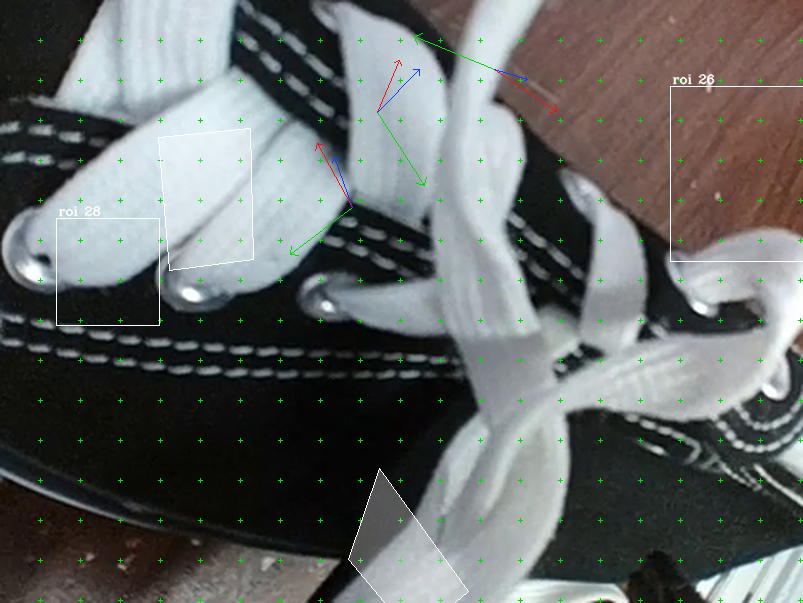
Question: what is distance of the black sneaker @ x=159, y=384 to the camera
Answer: 2.7 inches

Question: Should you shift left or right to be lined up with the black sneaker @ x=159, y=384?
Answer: Left

